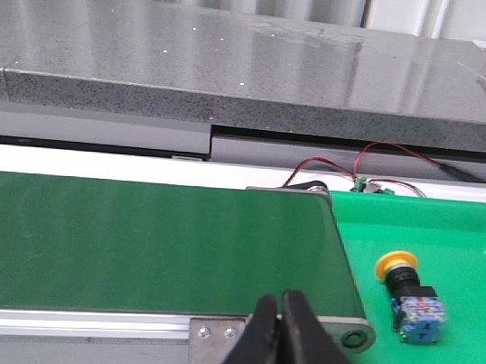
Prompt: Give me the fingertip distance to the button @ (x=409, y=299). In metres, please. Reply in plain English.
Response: I estimate 0.261 meters.

